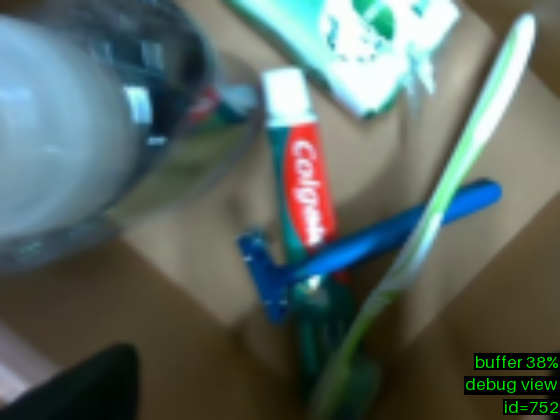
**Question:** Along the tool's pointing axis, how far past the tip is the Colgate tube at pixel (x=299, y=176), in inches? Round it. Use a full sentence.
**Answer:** To be level with the Colgate tube at pixel (x=299, y=176), the gripper must still advance 4 in.

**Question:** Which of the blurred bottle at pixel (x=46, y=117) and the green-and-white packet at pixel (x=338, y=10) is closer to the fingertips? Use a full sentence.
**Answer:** Comparing the green-and-white packet at pixel (x=338, y=10) with the blurred bottle at pixel (x=46, y=117), the fingertips are nearer to the blurred bottle.

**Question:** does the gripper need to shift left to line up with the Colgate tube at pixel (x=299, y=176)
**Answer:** Yes

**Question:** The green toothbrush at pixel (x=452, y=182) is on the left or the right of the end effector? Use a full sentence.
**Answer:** Relative to the gripper, the green toothbrush at pixel (x=452, y=182) is on the right.

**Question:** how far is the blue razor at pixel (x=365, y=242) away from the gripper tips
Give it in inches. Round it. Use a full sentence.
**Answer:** The gap from the gripper tips to the blue razor at pixel (x=365, y=242) is around 4 in.

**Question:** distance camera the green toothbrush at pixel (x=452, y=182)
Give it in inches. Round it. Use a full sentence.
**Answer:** The green toothbrush at pixel (x=452, y=182) has a depth from the camera of 7 in.

